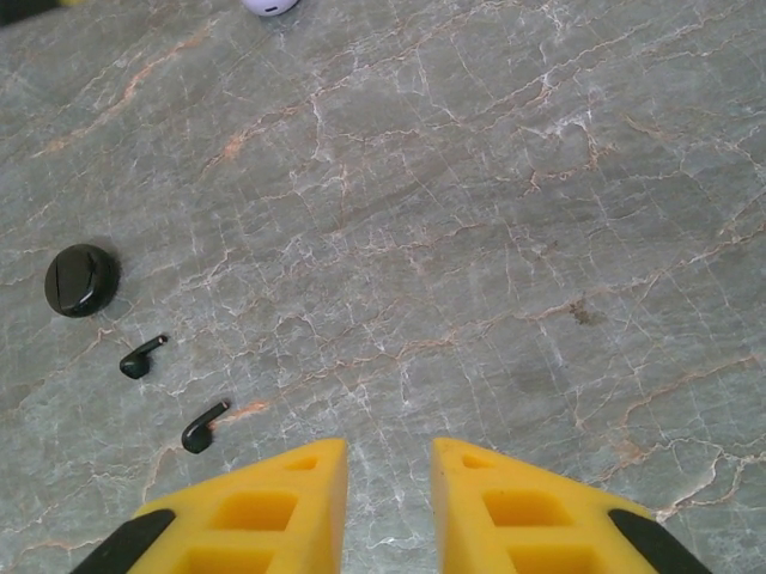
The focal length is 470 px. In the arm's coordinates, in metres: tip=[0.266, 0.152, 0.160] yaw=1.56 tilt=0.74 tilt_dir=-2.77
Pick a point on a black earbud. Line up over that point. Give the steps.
Black earbud: pixel (198, 435)
Going straight down, the gripper lands at: (485, 417)
Offset right in the image ~ -0.159 m
Offset up in the image ~ -0.013 m
Image right, in the arm's axes = (cos(yaw), sin(yaw)) = (cos(1.56), sin(1.56)) = (0.011, 1.000)
Image up, in the arm's axes = (-sin(yaw), cos(yaw)) = (-1.000, 0.011)
Move = offset right * image right + offset up * image up = -0.159 * (0.011, 1.000) + (-0.013) * (-1.000, 0.011) = (0.011, -0.159) m
New position = tip + move = (0.266, 0.152) + (0.011, -0.159) = (0.277, -0.007) m
Distance to move = sqrt(0.011**2 + (-0.159)**2) = 0.159 m
Lined up before moving (within 0.02 m)? 0.159 >= 0.02, so no
